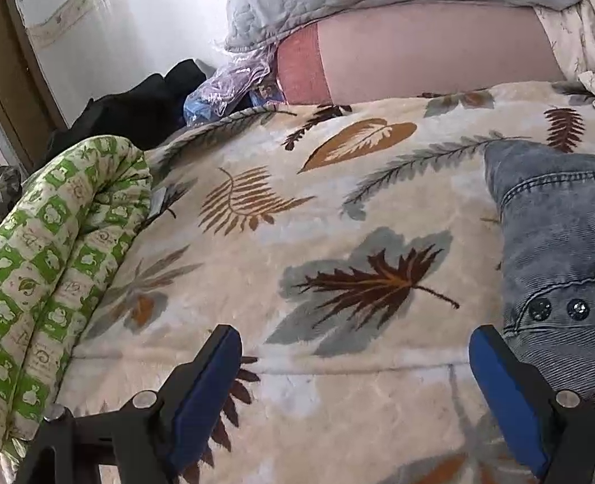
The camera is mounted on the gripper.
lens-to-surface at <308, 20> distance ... 54.5 centimetres
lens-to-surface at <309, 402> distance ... 21.7 centimetres
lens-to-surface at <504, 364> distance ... 7.9 centimetres
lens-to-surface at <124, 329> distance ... 32.7 centimetres
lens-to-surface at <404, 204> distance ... 34.1 centimetres
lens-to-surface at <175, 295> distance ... 34.4 centimetres
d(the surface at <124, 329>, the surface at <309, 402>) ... 22.4 centimetres
